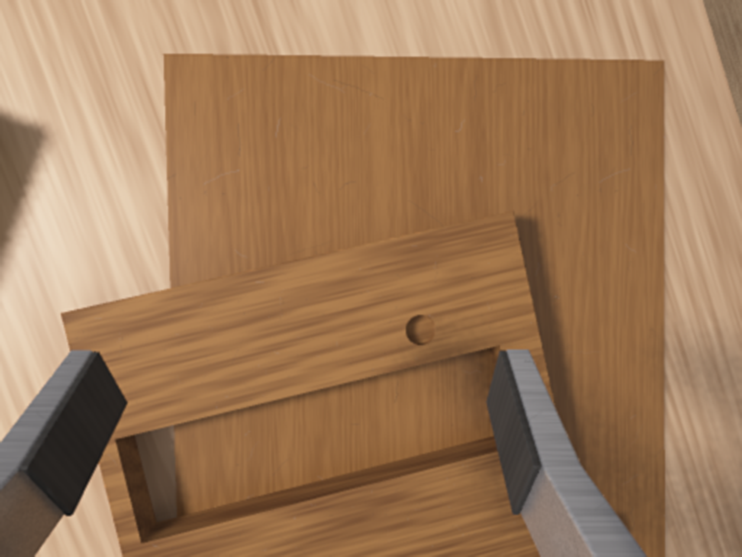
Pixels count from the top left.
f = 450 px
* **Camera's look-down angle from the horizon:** 86°
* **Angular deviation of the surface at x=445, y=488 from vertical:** 90°
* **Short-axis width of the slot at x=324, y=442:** 5 cm
